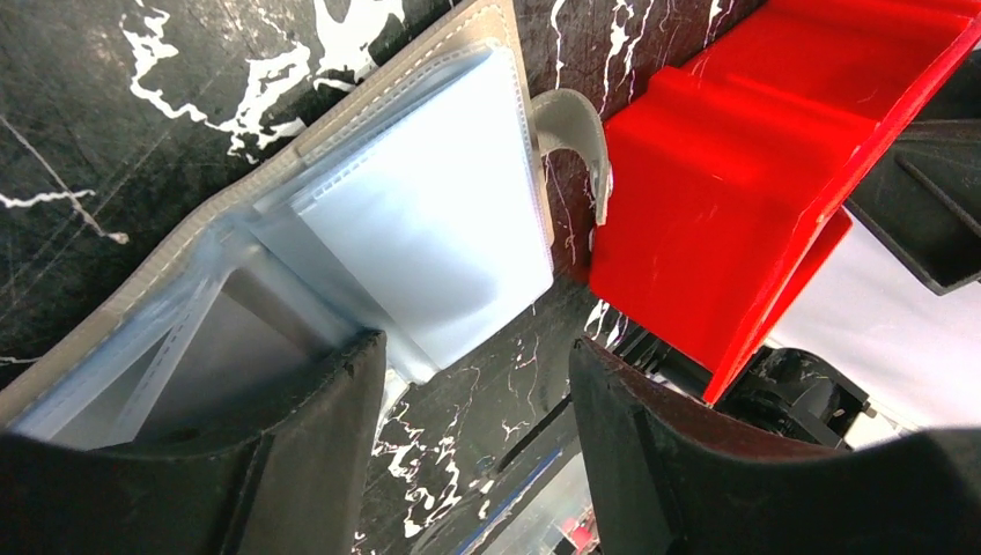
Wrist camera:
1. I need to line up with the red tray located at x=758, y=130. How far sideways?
Right: 0.094 meters.
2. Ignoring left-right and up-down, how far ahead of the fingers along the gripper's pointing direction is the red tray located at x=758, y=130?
0.062 meters.
